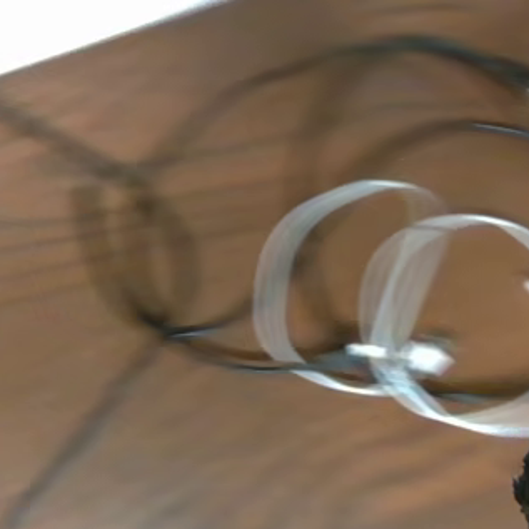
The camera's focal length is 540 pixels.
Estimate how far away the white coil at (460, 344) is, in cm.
33.8
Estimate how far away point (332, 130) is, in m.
0.354
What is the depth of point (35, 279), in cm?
35.3
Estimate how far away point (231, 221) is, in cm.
35.0
